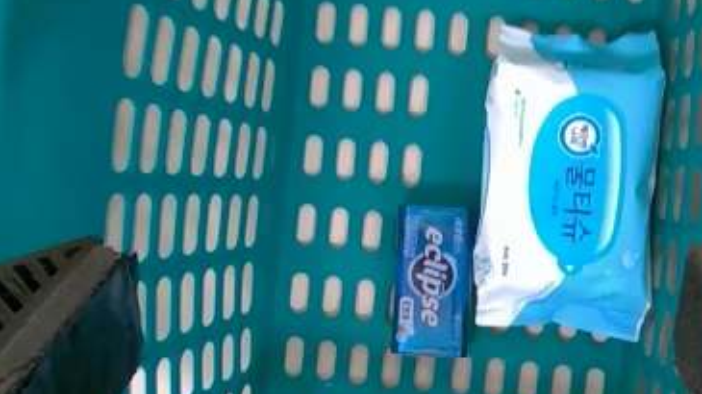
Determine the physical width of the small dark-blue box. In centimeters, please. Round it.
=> 4 centimetres
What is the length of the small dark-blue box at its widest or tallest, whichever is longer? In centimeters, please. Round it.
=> 7 centimetres
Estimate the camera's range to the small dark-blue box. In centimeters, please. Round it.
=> 38 centimetres
